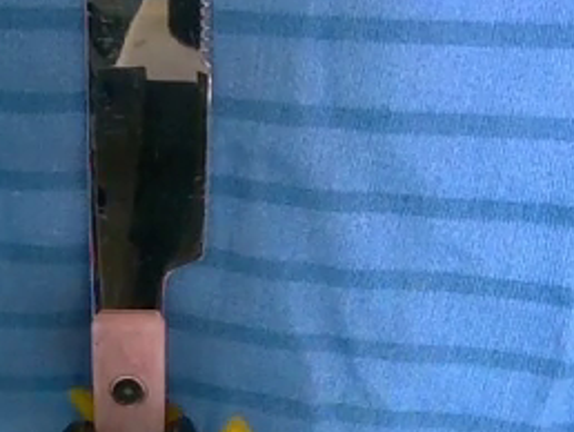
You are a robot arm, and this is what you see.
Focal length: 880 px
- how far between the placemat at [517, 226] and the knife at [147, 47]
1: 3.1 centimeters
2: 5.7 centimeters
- 2
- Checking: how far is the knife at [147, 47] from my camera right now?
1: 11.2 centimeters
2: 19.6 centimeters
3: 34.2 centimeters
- 1
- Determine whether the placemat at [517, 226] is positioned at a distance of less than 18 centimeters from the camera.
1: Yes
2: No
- 1
